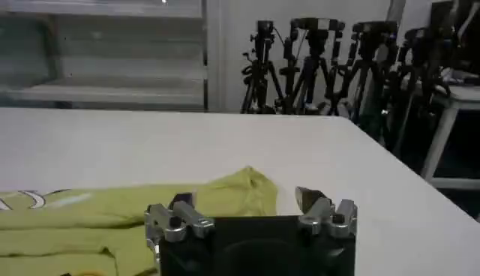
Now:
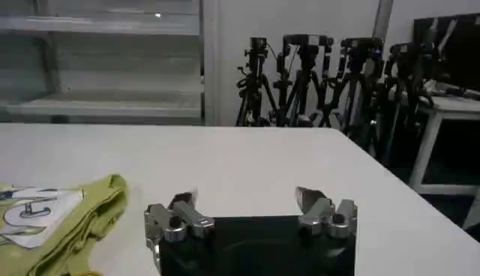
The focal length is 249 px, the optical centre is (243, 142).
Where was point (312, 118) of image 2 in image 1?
[320, 107]
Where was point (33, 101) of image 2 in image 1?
[35, 87]
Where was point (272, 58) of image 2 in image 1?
[279, 43]
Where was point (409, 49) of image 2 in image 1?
[425, 35]
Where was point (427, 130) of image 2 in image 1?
[442, 121]
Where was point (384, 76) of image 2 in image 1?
[397, 63]
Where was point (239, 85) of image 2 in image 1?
[244, 72]
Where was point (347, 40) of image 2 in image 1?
[359, 25]
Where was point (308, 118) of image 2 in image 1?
[316, 107]
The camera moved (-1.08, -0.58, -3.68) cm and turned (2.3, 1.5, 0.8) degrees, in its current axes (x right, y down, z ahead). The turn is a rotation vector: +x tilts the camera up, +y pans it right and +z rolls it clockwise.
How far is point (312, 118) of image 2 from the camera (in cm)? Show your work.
In image 1: (320, 107)
Lens distortion: small
With the camera's turn undone = (320, 107) rotated by (-2.3, -1.5, -0.8) degrees = (312, 116)
Parallax in y = 116 - 118 = -2 px, too small to triangulate
Estimated depth ≈ 141.2 cm
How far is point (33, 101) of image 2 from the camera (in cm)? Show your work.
In image 1: (35, 87)
Lens distortion: small
With the camera's turn undone = (35, 87) rotated by (-2.3, -1.5, -0.8) degrees = (25, 99)
Parallax in x = 25 - 33 = -8 px, too small to triangulate
Estimated depth ≈ 123.6 cm
